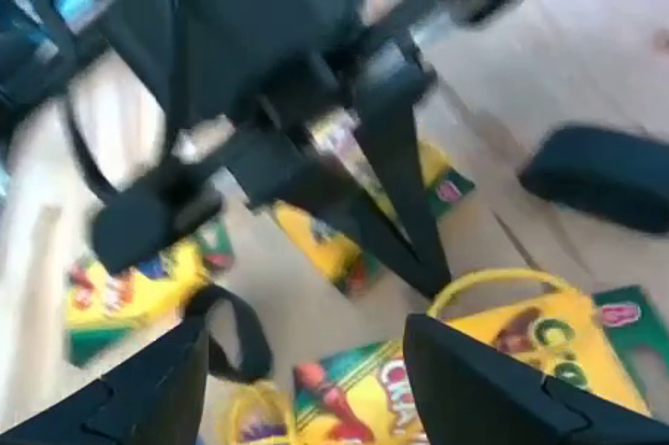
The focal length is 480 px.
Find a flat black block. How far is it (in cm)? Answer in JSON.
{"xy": [634, 176], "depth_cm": 14.2}
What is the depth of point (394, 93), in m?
0.147
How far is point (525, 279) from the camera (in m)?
0.168
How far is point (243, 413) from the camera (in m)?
0.204
